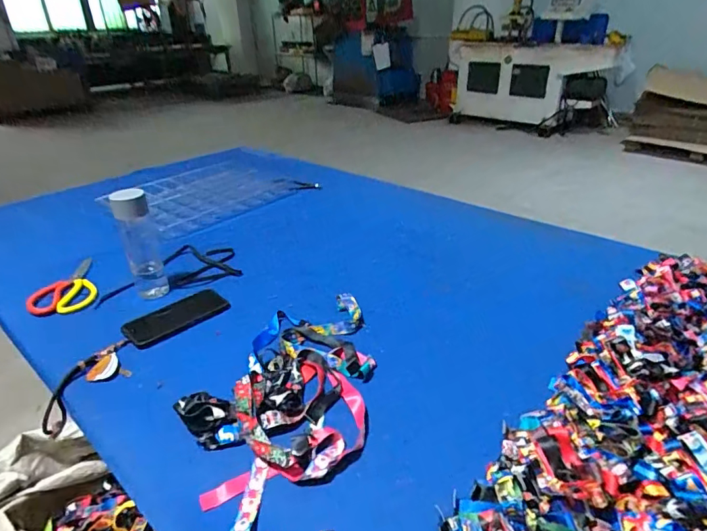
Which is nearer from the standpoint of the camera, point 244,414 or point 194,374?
point 244,414

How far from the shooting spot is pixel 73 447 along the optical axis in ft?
3.08

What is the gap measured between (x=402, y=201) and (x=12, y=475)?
1049 mm

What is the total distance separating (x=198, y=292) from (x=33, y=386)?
1.26m

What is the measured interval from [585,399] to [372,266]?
0.78m

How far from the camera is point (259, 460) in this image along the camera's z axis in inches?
20.59

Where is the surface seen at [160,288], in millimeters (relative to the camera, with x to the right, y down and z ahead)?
(-372, 45, 877)

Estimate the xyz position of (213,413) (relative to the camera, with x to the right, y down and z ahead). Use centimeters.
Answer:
(-17.1, 18.0, 55.5)

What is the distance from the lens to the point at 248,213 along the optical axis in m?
1.22

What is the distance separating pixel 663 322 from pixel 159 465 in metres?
0.74

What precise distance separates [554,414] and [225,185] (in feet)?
3.62

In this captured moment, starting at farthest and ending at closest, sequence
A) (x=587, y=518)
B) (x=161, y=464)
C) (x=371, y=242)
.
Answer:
(x=371, y=242) → (x=161, y=464) → (x=587, y=518)

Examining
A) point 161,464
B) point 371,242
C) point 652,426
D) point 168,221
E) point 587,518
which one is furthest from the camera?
point 371,242

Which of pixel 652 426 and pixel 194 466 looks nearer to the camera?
pixel 652 426

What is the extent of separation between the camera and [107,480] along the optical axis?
95.7 centimetres

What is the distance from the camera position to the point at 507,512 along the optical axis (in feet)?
1.44

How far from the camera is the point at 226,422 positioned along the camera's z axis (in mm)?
566

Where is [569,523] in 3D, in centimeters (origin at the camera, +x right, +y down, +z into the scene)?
(20.1, 24.0, 42.3)

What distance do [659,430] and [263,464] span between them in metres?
0.47

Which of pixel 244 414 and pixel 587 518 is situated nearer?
pixel 587 518

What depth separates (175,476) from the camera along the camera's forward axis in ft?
1.98

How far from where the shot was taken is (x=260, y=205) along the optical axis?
1257 millimetres

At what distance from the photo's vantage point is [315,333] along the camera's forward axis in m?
0.73
